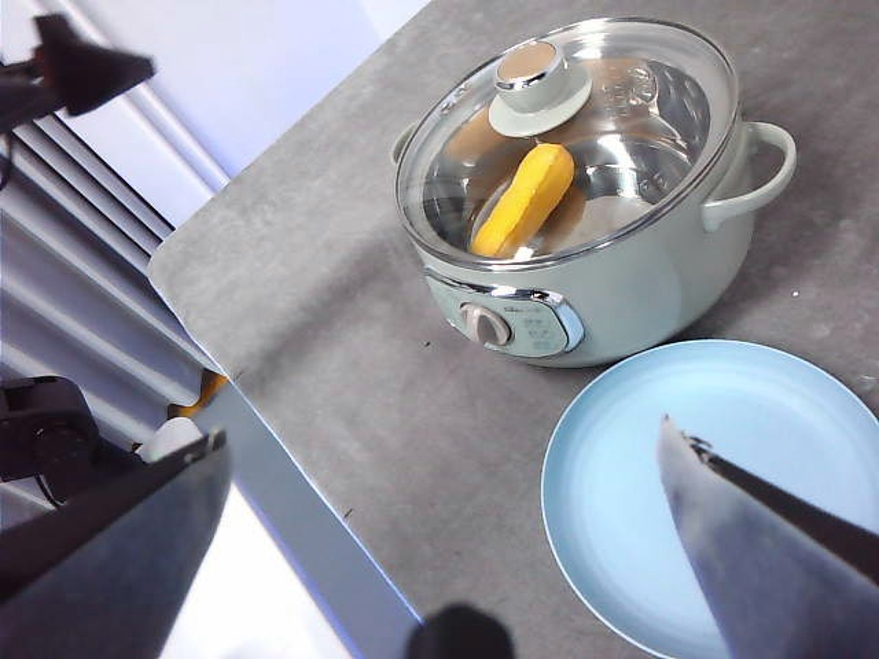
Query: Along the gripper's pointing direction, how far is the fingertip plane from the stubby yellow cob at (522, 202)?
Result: 36.8 centimetres more.
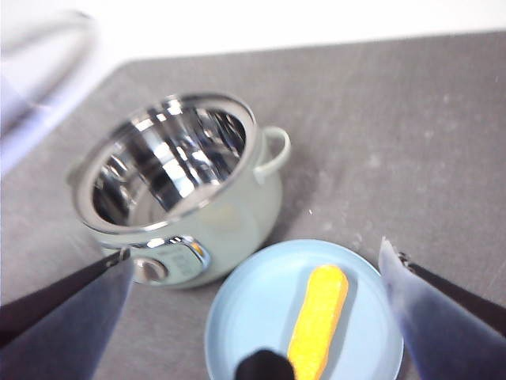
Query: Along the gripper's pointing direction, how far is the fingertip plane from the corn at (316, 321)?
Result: 15.7 centimetres more.
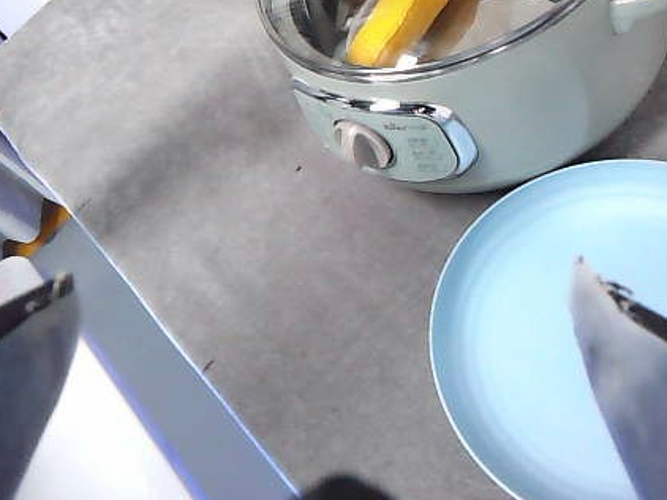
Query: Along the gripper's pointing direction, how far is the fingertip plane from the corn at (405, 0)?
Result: 36.8 centimetres more.
